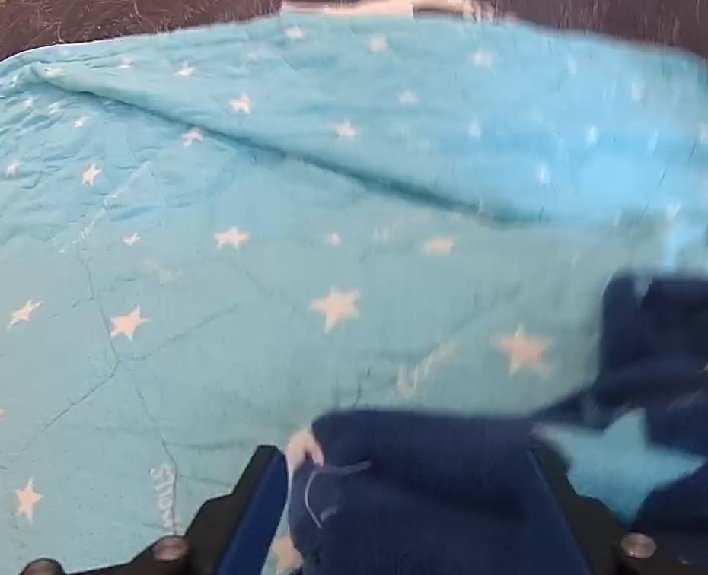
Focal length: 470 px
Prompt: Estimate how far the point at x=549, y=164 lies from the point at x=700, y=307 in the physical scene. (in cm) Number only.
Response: 27

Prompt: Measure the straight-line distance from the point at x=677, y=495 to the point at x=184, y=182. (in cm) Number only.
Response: 43

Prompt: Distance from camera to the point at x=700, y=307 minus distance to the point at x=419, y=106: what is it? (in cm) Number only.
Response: -25

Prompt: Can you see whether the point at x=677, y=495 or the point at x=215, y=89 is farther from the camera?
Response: point at x=215, y=89

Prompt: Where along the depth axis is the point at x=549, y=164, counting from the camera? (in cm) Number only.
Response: 44

